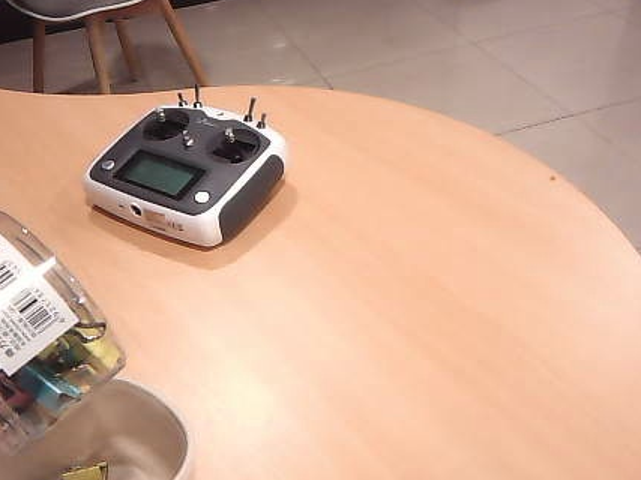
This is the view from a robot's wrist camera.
Operator: Not the pixel distance, the real one: how far is the point at <424, 257> from the point at <57, 393>? Use centimetres.
Robot: 37.9
Operator: The point at <225, 9> and the point at <6, 387>: distance? Use centimetres.
Robot: 311.3
Operator: How far into the scene is the point at <6, 387>, counting from the camera? Use centimetres.
Robot: 28.8
Operator: I'm trying to figure out how much farther back the point at <225, 9> is than the point at <284, 245>. Any idea? Use centimetres.
Robot: 255.0
Operator: I'm trying to tell which is farther from the camera, the point at <57, 393> or the point at <460, 464>.
Robot: point at <460, 464>
